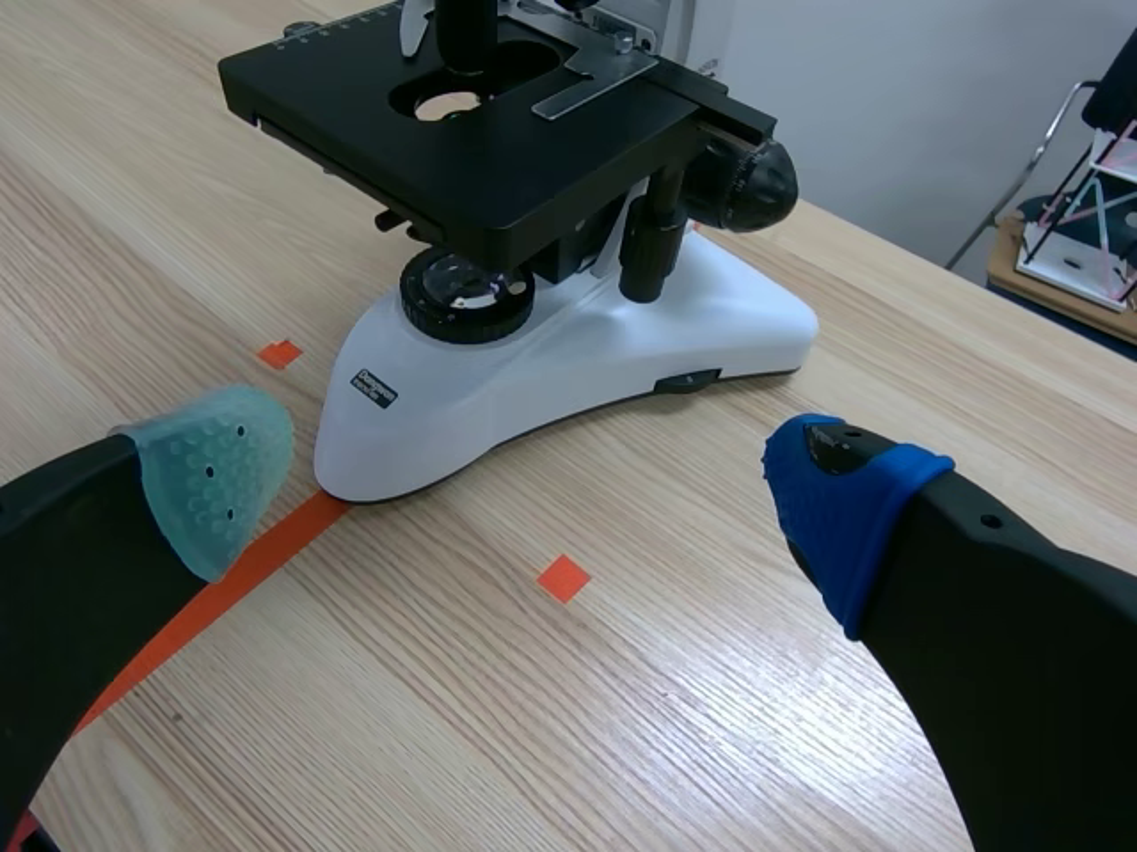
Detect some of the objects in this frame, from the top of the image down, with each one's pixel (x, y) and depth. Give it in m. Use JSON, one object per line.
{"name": "white and black microscope", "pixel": [556, 164], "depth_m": 0.228}
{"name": "orange tape piece", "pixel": [281, 354], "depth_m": 0.404}
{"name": "orange tape piece", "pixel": [278, 545], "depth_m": 0.331}
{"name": "orange tape piece", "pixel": [564, 579], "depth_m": 0.338}

